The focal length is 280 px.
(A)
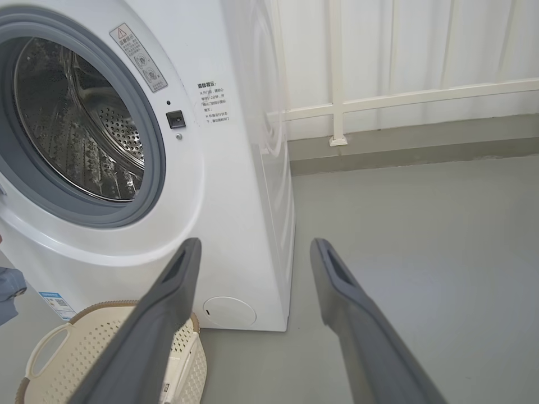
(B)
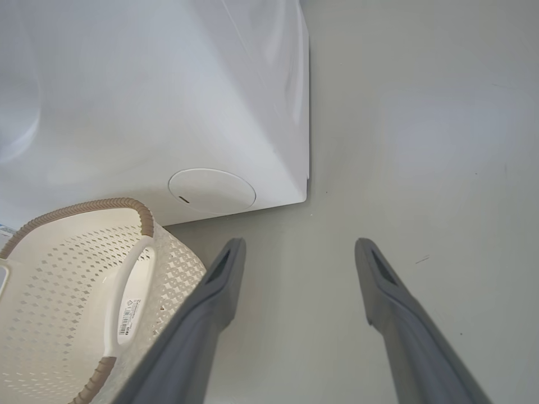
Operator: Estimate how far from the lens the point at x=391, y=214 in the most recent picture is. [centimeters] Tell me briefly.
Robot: Its depth is about 30.2 cm.
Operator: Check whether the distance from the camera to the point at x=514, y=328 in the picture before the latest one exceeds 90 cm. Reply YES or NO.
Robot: NO.
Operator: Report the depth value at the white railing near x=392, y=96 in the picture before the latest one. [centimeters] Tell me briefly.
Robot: Roughly 100.2 cm from the viewpoint.
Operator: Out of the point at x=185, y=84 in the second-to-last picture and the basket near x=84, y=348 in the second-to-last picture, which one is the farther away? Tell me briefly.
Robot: The farther one is the basket near x=84, y=348 in the second-to-last picture.
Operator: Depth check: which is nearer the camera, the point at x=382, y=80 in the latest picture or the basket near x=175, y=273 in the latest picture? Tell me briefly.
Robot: Should be the basket near x=175, y=273 in the latest picture.
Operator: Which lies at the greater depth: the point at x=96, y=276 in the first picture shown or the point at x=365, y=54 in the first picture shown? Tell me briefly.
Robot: That's the point at x=365, y=54 in the first picture shown.
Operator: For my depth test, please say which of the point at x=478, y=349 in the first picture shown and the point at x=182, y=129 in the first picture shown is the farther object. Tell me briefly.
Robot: The point at x=478, y=349 in the first picture shown, I'd say.
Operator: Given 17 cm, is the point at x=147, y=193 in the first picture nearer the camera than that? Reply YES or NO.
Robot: NO.
